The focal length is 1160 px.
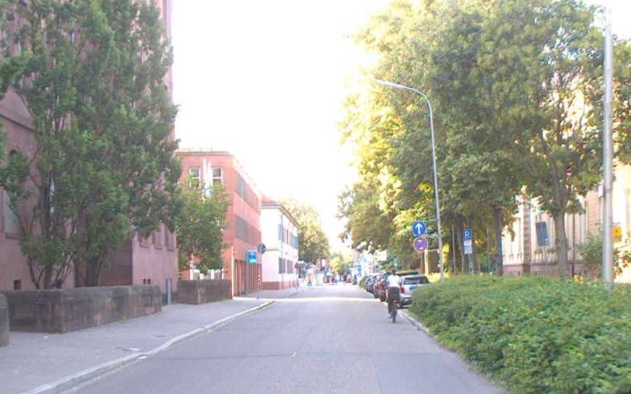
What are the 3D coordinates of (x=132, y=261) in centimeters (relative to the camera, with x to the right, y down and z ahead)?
(-672, 227, 4306)

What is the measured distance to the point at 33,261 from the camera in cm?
3223

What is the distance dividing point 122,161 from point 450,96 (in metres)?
10.9

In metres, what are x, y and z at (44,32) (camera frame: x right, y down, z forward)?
(-8.89, -5.15, 39.10)

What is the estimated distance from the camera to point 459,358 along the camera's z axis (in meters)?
21.5

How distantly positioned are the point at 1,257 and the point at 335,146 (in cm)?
4051

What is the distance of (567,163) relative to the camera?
28079 mm

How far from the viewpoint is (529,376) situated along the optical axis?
13.8 meters

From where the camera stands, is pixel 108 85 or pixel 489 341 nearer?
pixel 489 341

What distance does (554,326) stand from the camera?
44.8ft

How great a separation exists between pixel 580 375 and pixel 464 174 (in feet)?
120

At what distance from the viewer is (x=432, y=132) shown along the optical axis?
55.8 m

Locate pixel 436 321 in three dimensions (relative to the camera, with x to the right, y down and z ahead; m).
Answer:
(3.44, 3.37, 32.86)

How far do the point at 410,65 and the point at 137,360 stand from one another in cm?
4179

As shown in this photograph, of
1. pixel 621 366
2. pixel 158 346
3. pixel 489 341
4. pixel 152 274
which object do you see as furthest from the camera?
pixel 152 274

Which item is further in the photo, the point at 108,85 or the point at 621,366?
the point at 108,85

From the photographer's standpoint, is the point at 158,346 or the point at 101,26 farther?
the point at 101,26

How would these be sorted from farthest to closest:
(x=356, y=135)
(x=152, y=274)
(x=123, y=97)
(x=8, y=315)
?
(x=356, y=135)
(x=152, y=274)
(x=123, y=97)
(x=8, y=315)

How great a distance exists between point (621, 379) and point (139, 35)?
29.0 m

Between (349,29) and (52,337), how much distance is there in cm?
4319

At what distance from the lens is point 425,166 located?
2187 inches

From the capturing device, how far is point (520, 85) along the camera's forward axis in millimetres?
28479

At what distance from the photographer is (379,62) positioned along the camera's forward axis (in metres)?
63.0
